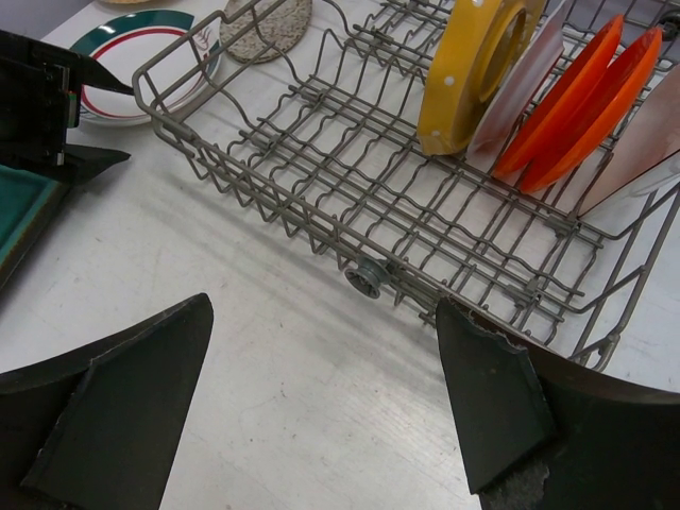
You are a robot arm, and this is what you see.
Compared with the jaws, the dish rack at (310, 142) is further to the left in the image.
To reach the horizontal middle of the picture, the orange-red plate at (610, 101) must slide left.
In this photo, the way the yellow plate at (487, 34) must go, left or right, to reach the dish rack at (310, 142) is left.
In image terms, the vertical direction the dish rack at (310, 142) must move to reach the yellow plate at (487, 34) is up.
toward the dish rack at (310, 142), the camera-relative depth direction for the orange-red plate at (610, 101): farther
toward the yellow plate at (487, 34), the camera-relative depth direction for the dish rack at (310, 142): closer
